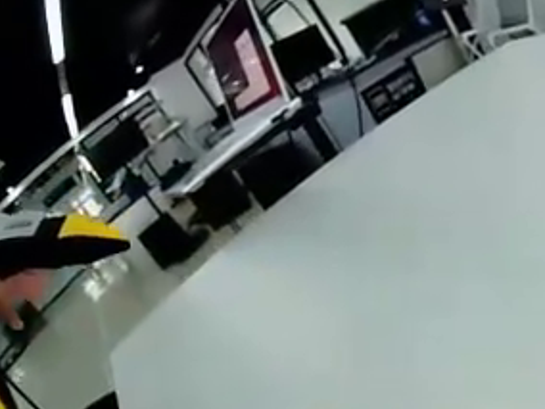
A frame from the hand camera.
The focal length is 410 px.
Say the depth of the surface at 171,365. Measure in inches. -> The camera is 14.8 in from the surface at 171,365.
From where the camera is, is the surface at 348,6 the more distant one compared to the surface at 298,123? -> yep
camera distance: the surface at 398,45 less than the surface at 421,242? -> nope
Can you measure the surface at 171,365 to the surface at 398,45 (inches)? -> 89.4 in
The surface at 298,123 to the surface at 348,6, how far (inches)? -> Looks like 134.9 in.
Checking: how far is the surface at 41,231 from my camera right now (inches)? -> It's about 9.2 in away.
